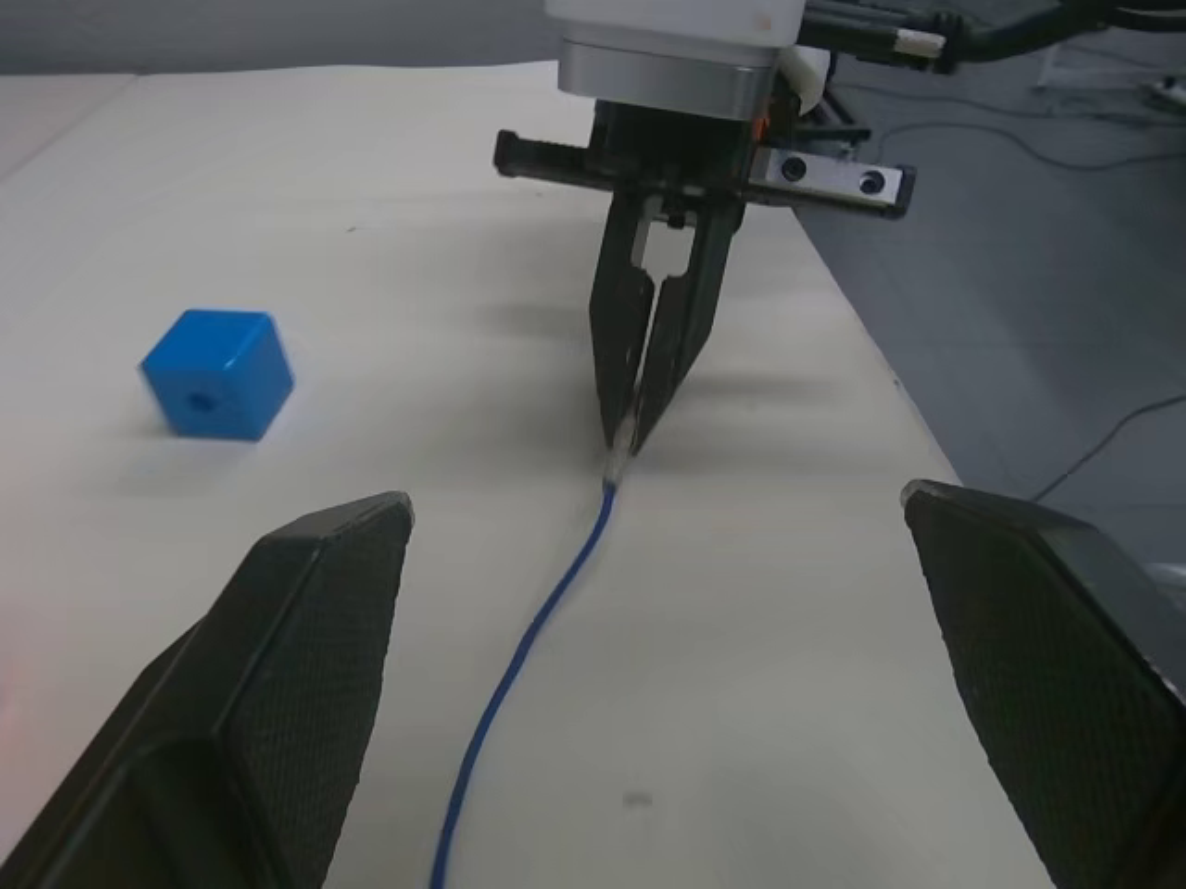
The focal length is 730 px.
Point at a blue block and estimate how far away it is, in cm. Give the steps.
Location: (215, 371)
Edge pixels: (214, 436), (219, 312)
Size in the image = sqrt((219 - 214)^2 + (436 - 312)^2) = 124 px
Actual size: about 3.8 cm
Depth = focal length * actual size / size in the image = 730 * 3.8 / 124 = 22.4 cm
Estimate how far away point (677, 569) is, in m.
0.186
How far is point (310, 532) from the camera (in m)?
0.077
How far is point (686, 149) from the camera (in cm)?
18.6
